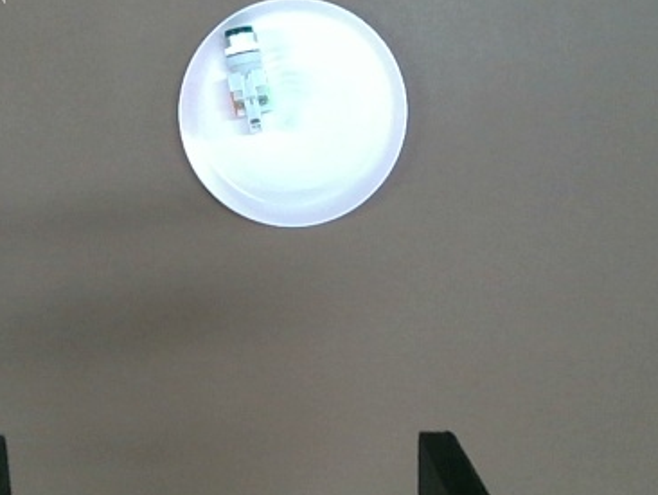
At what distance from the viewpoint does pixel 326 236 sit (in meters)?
0.592

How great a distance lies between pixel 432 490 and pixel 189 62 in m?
0.478

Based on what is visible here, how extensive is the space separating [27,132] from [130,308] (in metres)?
0.174

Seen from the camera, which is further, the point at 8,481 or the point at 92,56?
the point at 92,56

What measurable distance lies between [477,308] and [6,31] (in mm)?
459

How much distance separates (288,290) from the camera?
1.966 feet

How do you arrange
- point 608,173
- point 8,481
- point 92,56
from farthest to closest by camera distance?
point 608,173 → point 92,56 → point 8,481

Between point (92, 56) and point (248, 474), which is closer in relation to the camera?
point (92, 56)

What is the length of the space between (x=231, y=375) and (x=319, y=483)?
12.6cm

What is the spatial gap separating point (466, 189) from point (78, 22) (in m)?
0.351

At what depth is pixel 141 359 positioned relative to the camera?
23.74 inches

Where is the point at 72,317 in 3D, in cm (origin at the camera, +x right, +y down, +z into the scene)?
(-22.3, 6.1, 59.2)

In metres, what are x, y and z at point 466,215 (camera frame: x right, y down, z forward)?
(0.114, -0.028, 0.596)

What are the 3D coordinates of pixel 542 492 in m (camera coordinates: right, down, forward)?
(0.185, 0.213, 0.648)

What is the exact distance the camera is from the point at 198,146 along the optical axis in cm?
56.3

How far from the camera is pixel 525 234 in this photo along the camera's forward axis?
0.602 meters

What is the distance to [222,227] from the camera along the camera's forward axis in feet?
1.920

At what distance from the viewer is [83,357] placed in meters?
0.600

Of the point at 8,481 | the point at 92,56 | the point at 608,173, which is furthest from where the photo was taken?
the point at 608,173

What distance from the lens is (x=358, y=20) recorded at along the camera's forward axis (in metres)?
0.545

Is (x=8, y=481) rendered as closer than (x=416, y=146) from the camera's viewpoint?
Yes

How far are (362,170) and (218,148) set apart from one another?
0.121 m

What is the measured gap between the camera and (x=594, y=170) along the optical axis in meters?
0.595
